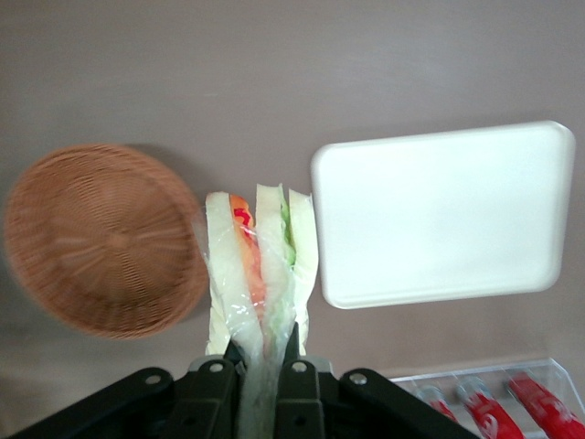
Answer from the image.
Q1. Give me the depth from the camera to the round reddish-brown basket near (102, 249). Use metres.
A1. 0.547m

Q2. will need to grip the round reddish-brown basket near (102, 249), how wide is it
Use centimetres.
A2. 26.3cm

